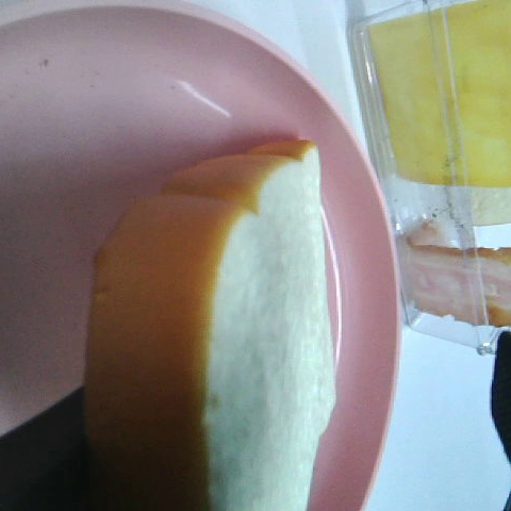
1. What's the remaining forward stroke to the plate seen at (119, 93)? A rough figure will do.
Approximately 0.05 meters.
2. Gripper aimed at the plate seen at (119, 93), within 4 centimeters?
no
